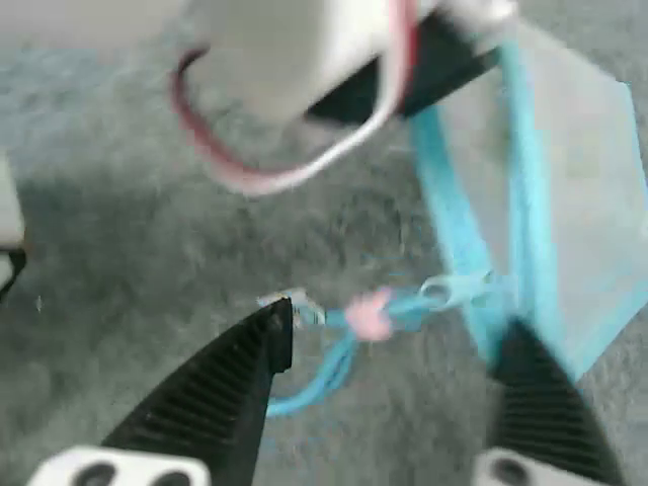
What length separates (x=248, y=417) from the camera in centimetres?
9.4

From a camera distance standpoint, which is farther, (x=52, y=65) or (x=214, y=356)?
(x=52, y=65)

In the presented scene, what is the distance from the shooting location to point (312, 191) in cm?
24.4

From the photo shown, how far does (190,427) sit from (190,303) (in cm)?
14.6

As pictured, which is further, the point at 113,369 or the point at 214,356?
the point at 113,369

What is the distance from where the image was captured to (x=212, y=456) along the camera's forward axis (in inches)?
3.18

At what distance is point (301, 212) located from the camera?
0.241 metres

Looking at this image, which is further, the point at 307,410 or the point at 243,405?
the point at 307,410

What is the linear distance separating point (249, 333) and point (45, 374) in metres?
0.148

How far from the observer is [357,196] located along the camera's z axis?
0.817ft

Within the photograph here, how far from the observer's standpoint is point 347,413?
0.235 meters

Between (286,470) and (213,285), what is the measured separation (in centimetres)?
9.8

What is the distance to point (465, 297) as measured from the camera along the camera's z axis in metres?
0.143

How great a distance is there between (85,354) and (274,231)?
10.5 cm

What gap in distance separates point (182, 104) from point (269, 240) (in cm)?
8.2

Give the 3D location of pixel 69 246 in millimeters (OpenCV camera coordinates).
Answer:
(-124, 1, 215)

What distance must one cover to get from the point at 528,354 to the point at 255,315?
0.226 feet

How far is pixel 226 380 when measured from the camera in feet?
0.324

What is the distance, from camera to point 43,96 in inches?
8.65

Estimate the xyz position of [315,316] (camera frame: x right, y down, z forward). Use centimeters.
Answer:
(-1.0, 3.8, 23.7)

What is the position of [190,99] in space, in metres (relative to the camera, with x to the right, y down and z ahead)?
(-0.073, -0.074, 0.235)
